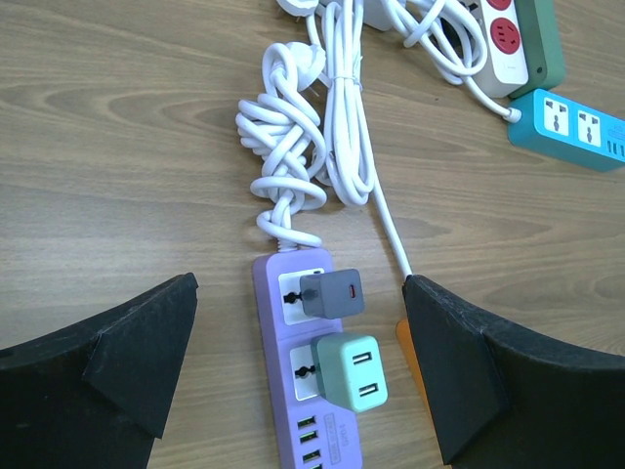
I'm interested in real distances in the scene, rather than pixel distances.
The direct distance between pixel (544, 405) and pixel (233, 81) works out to 0.291 metres.
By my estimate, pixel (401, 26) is 0.316 metres from the camera.
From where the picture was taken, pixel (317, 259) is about 0.264 metres away.
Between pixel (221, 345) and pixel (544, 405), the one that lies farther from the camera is pixel (221, 345).
